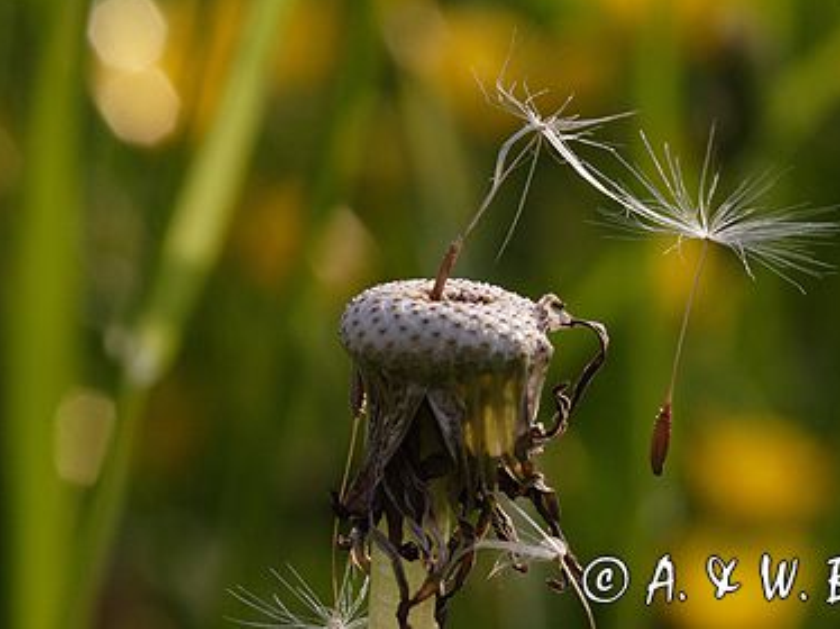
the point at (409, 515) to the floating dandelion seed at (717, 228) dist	2.9 cm
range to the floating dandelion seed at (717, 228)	14.8 cm
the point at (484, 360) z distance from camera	11.9 cm
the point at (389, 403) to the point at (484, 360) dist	0.6 cm
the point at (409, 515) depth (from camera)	12.5 cm
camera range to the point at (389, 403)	12.3 cm
